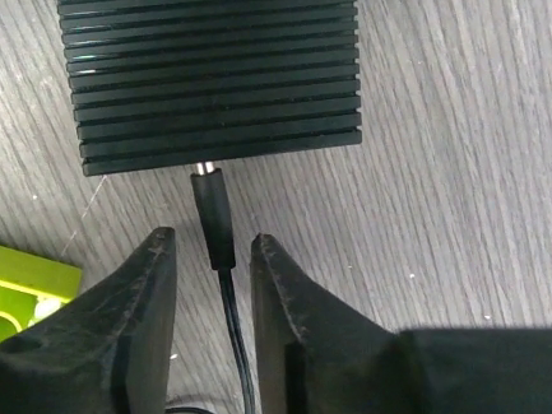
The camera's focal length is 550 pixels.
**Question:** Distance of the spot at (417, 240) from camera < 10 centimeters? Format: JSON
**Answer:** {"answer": false}

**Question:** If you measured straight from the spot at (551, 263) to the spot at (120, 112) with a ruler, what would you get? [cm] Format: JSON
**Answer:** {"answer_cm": 14.8}

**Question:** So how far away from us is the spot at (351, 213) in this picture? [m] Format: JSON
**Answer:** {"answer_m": 0.167}

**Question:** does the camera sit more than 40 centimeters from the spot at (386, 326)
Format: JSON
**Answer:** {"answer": false}

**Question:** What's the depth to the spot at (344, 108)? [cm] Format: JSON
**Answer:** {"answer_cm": 12.9}

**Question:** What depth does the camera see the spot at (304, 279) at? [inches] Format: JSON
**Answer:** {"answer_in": 4.3}

